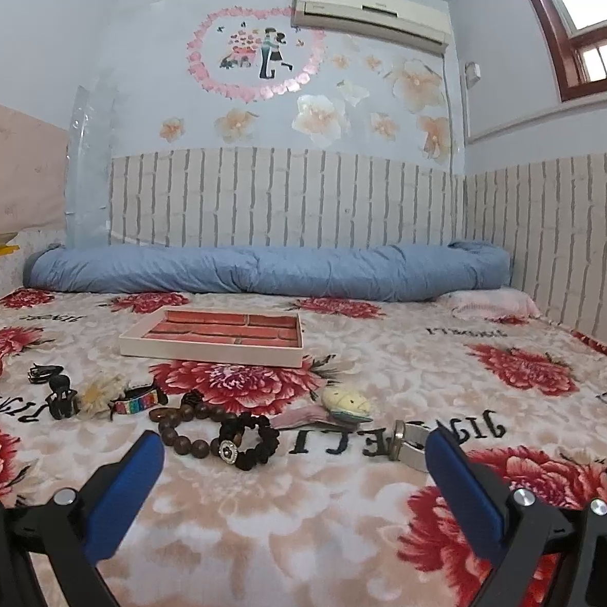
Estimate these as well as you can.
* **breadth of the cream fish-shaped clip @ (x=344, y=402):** 6.0 centimeters
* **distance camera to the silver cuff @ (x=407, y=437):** 30.8 centimeters
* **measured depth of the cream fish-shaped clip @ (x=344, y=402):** 35.0 centimeters
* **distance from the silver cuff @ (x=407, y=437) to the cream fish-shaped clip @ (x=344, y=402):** 8.2 centimeters
